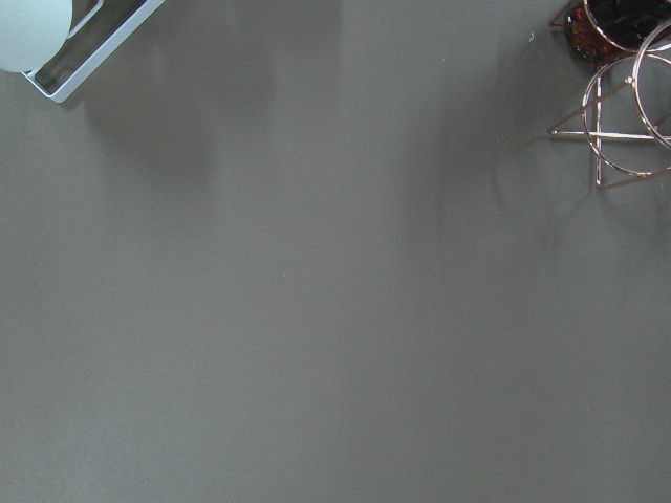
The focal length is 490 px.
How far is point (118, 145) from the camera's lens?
1.297 feet

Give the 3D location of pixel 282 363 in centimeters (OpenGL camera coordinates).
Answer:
(-4.3, -8.8, -39.5)

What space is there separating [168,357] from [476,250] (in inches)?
10.43

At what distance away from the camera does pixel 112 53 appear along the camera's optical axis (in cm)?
39.6

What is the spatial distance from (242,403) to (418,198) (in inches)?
8.65

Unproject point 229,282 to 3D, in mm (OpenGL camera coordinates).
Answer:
(-87, -23, -395)

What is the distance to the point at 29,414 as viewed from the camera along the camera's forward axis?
1.287ft

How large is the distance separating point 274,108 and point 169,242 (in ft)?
0.454

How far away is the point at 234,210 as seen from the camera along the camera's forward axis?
0.396m

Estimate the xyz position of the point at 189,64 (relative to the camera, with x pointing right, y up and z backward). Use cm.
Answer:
(-12.0, 15.5, -39.7)

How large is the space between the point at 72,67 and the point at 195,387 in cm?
27.7

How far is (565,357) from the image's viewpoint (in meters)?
0.399

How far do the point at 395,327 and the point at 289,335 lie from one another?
8.6cm

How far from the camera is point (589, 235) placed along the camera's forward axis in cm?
40.0

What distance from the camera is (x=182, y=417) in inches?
15.51

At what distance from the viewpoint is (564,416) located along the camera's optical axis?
399mm

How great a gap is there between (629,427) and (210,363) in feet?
1.140

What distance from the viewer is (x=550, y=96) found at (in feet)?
1.316
